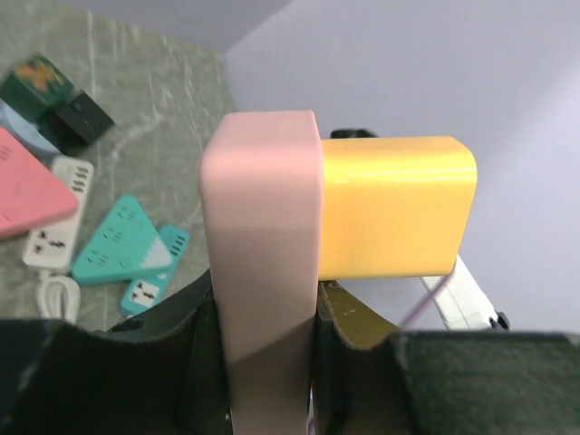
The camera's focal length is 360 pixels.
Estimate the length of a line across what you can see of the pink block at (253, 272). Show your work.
Real span ≈ 2.5 cm
Endpoints: (211, 272), (317, 272)
Span in pixels = 317 − 211 = 106 px
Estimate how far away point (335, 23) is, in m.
0.759
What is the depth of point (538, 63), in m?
0.588
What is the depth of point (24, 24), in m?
0.529
